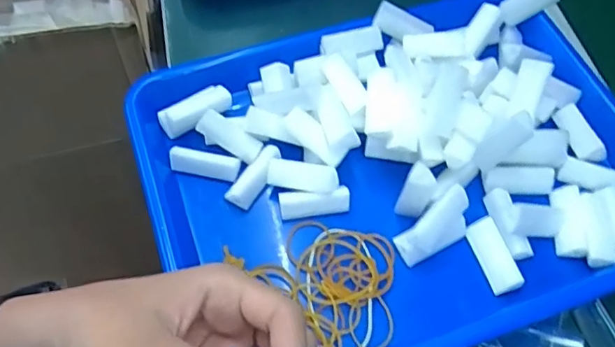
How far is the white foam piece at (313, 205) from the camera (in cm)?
35.8
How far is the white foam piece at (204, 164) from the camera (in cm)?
37.3
